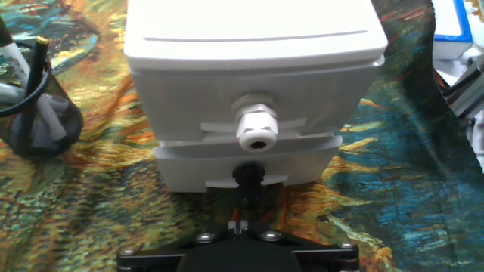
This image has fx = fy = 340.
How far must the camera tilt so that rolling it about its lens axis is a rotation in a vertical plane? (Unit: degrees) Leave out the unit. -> 60
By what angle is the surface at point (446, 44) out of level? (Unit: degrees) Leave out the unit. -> 87
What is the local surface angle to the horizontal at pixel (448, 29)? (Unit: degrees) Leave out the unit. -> 3
